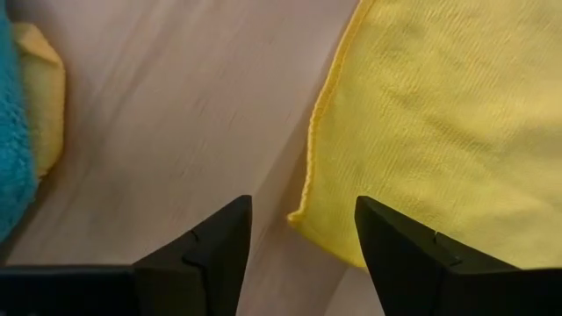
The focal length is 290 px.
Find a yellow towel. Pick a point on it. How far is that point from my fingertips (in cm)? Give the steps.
Where the fingertips would meet: pixel (309, 210), depth ≈ 11.0 cm
Yellow towel: pixel (41, 64), depth ≈ 10.6 cm
Forward = object depth − fingertip depth = 10.6 − 11.0 = -0.4 cm
Right of the fingertips ≈ -10.1 cm
Down from the fingertips ≈ -5.5 cm
Distance = √(forward² + right² + down²) = √((-0.4)² + (-10.1)² + (-5.5)²) = 11.5 cm
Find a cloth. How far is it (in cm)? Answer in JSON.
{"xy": [18, 183], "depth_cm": 9.3}
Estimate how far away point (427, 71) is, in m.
0.128
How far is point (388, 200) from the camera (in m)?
0.130
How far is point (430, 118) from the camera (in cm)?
13.0
